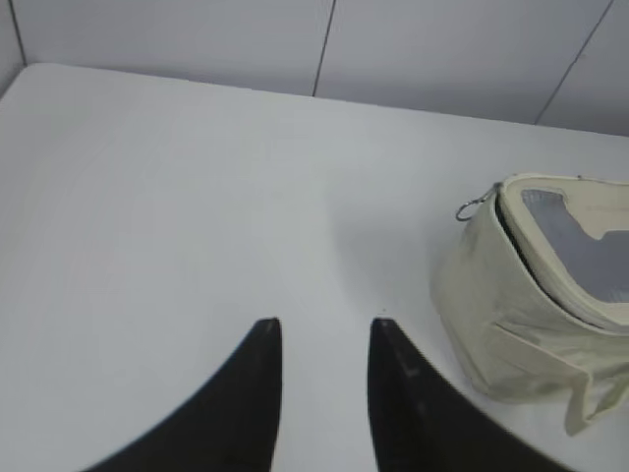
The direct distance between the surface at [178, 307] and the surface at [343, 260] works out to 6.4 in.
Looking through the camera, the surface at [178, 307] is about 15.9 in away.
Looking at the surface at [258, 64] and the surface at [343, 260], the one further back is the surface at [258, 64].
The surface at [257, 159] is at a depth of 21.3 in.
